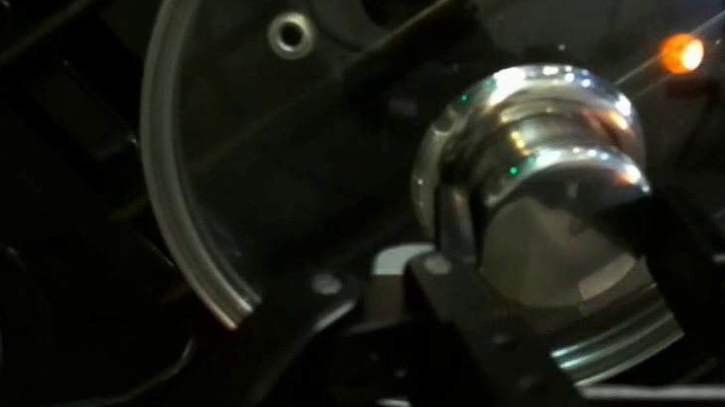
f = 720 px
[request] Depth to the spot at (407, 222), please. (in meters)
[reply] 0.221 m
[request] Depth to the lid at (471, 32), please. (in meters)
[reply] 0.190 m
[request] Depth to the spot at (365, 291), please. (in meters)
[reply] 0.125 m
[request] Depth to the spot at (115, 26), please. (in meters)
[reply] 0.235 m
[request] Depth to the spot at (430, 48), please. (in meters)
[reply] 0.192 m
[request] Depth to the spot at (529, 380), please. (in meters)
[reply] 0.089 m
